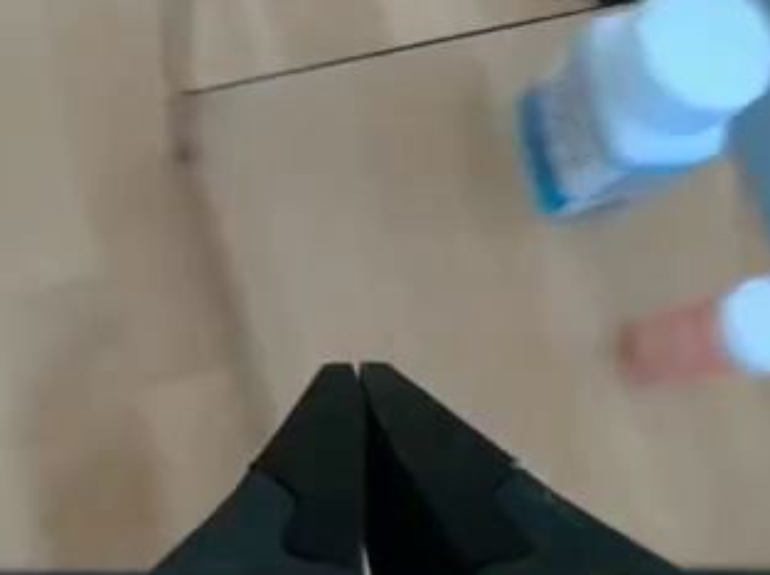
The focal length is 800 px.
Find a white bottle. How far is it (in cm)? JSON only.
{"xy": [645, 79], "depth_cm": 21.1}
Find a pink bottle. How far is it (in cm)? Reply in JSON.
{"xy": [722, 332], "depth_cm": 21.8}
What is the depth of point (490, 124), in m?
0.290
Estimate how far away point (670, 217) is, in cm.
28.9
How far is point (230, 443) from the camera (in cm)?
29.7
